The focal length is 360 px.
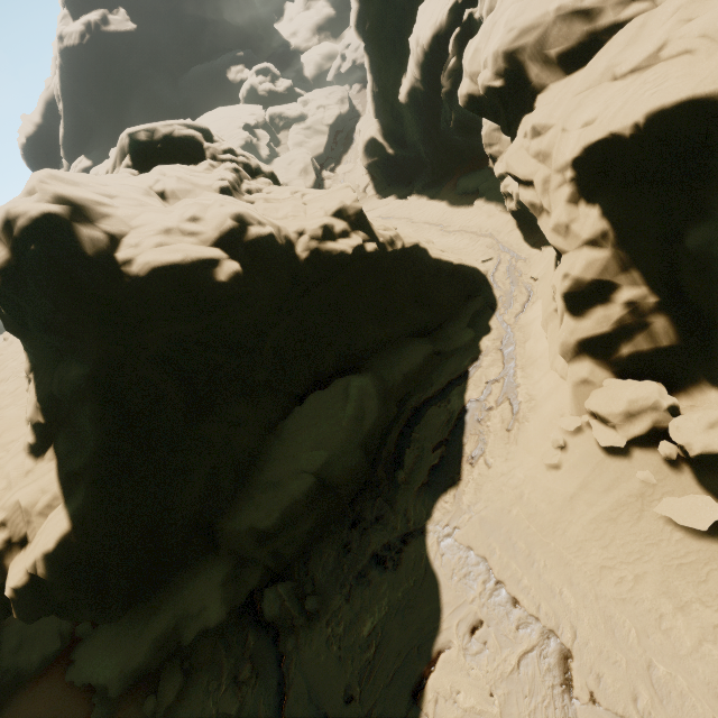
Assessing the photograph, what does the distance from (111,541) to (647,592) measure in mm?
12283

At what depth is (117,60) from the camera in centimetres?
5981

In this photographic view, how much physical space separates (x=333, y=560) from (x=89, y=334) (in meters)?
8.93

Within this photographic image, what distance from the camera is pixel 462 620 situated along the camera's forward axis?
8.36m

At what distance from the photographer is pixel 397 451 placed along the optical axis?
41.0 ft

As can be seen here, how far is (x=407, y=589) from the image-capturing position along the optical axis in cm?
933

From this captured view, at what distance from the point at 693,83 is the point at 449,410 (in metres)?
9.99

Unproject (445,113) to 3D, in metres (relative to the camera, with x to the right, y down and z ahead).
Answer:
(5.88, -16.58, 24.28)

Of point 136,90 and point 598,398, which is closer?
point 598,398

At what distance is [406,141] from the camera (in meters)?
34.2

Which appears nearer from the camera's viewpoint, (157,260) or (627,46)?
(157,260)

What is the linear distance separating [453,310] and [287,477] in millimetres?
10453

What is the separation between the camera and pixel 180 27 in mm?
64188

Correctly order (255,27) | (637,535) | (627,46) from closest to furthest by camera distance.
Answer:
(637,535), (627,46), (255,27)

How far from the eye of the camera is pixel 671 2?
8.31 meters

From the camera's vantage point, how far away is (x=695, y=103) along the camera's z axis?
24.3 ft

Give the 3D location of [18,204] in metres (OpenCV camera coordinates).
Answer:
(-7.31, -3.31, 7.71)

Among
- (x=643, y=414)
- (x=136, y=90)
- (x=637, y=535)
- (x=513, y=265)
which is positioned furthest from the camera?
(x=136, y=90)

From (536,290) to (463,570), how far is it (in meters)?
12.6

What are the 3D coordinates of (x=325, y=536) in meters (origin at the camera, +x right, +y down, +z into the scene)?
(-1.04, 5.60, 11.30)

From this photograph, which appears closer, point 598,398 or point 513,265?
point 598,398

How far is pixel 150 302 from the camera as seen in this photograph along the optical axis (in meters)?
8.70

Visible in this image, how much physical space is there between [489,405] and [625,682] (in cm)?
714
